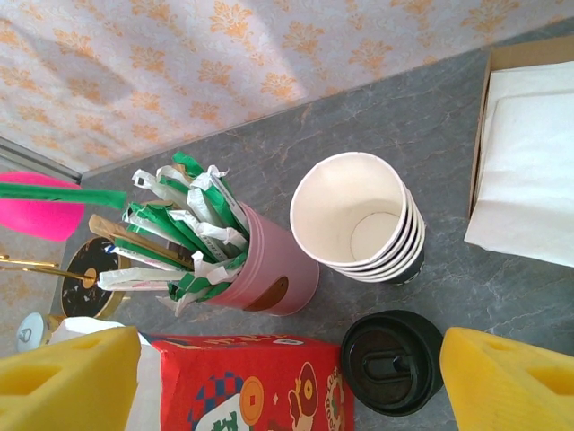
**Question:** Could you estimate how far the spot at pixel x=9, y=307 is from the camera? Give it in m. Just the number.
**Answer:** 0.677

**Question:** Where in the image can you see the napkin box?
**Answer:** x=529, y=153

